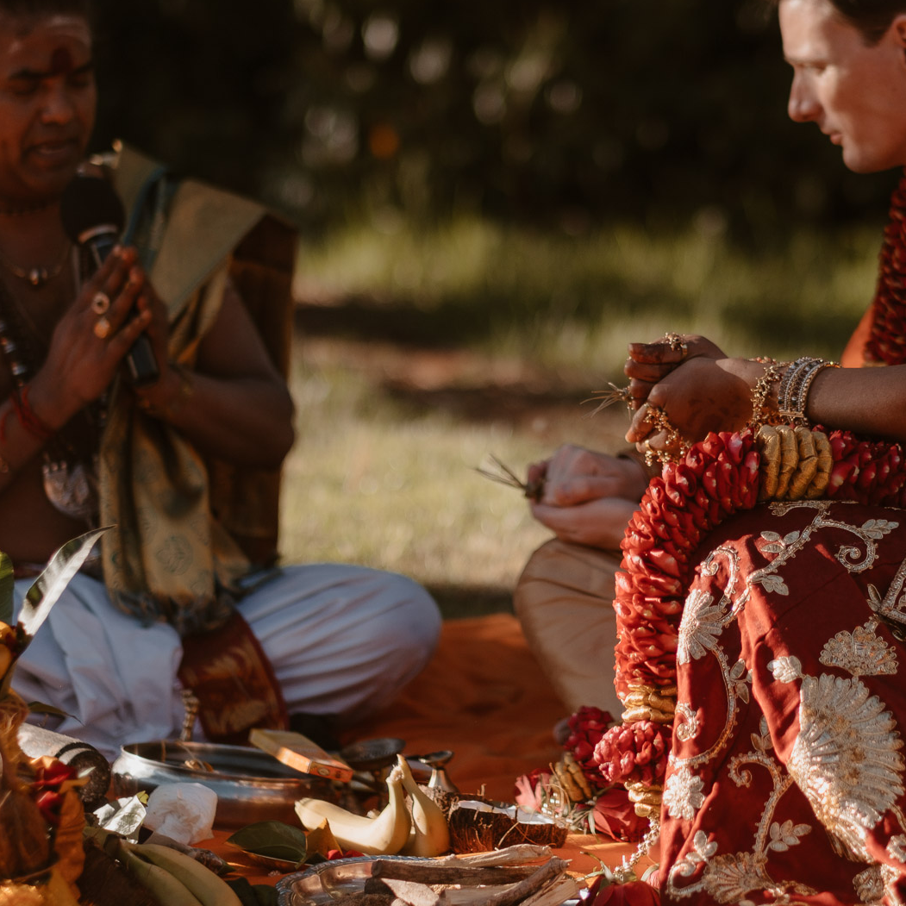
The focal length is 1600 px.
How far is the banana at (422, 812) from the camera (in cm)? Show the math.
Endpoints: (401, 755), (409, 855)
Physical span ≈ 18.0 cm
Apparent span = √((409 − 401)² + (855 − 755)²) = 100 px
Distance = focal length × physical span / apparent span = 1600 × 18.0 / 100 = 288.0 cm
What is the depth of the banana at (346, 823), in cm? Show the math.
Endpoints: (295, 811), (408, 811)
Physical span ≈ 20.2 cm
Apparent span = 408 − 295 = 113 px
Distance = focal length × physical span / apparent span = 1600 × 20.2 / 113 = 286.0 cm
